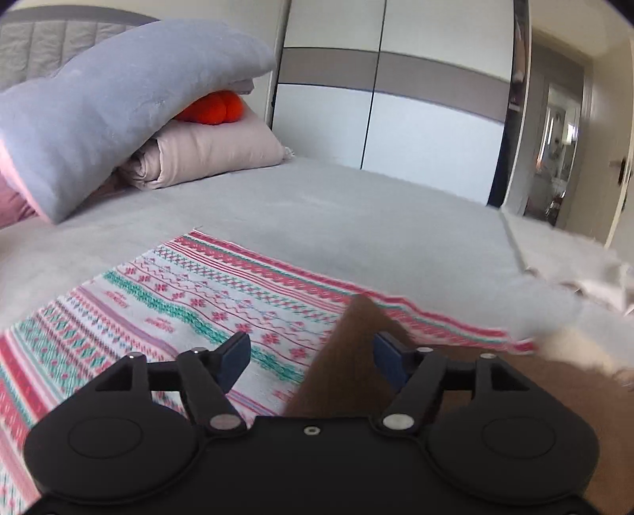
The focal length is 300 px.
Measured in 3D, the distance from the point at (490, 192) to the point at (302, 363) is 74 inches.
The camera sees the point at (200, 60) at a depth of 21 inches.
The estimated depth of the point at (324, 56) from the camera is 65 inches.
